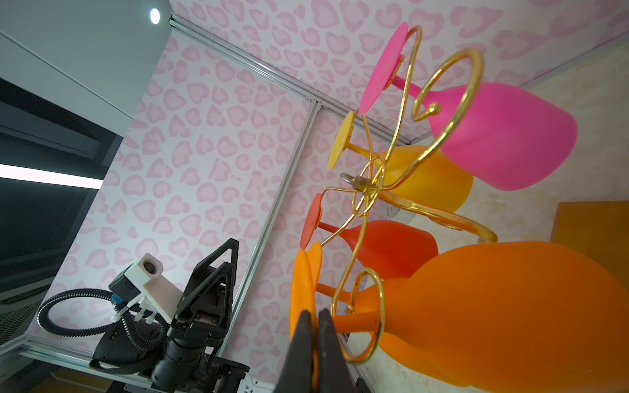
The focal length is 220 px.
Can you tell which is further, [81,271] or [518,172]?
[81,271]

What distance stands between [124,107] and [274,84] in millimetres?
2080

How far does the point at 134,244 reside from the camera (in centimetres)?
72.6

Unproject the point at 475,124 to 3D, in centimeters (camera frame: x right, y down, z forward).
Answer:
(14.1, -6.0, 19.1)

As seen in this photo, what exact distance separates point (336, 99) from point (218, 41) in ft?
1.494

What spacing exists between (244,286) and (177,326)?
0.515 metres

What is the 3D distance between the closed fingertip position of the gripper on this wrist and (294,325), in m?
0.023

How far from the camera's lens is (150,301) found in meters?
0.292

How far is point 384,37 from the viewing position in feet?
1.735

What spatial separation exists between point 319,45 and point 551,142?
1.992ft

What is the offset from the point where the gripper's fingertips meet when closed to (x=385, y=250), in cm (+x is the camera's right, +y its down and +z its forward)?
(9.6, 1.4, 19.1)

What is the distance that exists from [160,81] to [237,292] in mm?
739

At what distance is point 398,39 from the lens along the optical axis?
0.612 ft

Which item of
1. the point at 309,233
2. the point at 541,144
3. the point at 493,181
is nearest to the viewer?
the point at 541,144

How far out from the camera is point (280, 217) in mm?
816

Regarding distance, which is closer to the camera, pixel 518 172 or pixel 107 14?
pixel 518 172

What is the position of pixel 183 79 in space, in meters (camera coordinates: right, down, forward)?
(-0.455, -0.392, 0.774)

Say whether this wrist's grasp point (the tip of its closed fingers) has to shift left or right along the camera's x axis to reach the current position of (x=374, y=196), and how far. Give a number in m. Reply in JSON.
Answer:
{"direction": "right", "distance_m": 0.056}

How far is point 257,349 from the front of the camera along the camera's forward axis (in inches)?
30.65

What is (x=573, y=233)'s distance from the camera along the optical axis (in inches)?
11.36

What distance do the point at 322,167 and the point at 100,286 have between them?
0.822m

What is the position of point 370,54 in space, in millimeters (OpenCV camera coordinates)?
(155, -359, 589)

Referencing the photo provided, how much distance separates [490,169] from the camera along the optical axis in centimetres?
20.5

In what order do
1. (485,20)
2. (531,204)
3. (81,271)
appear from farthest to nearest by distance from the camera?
(81,271), (485,20), (531,204)

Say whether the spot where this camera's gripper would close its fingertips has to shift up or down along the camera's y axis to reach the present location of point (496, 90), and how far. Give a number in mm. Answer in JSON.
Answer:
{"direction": "up", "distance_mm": 139}

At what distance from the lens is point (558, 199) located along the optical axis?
336 millimetres

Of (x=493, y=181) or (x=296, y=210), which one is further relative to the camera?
(x=296, y=210)
